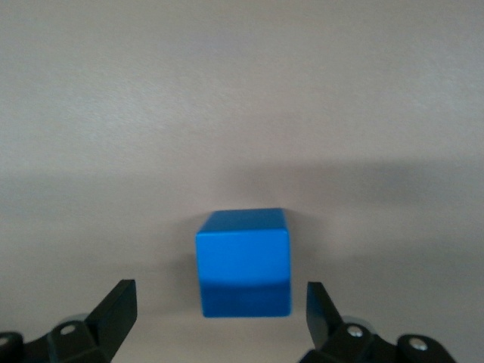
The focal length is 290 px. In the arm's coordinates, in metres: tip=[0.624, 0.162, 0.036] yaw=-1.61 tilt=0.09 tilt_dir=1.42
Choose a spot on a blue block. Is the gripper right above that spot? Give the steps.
Blue block: pixel (243, 260)
Spot straight below the gripper: (224, 289)
Gap right in the image: about 0.012 m
Gap up in the image: about 0.020 m
Image right, in the arm's axes = (cos(yaw), sin(yaw)) = (cos(-1.61), sin(-1.61)) = (-0.039, -0.999)
Image up, in the arm's axes = (-sin(yaw), cos(yaw)) = (0.999, -0.039)
Move = gap right * image right + gap up * image up = 0.012 * (-0.039, -0.999) + 0.020 * (0.999, -0.039) = (0.020, -0.013) m
Target = tip + move = (0.624, 0.162) + (0.020, -0.013) = (0.644, 0.149) m
Length of the move = sqrt(0.020^2 + (-0.013)^2) = 0.024 m
Lined up (within 0.02 m)? 0.024 >= 0.02, so no
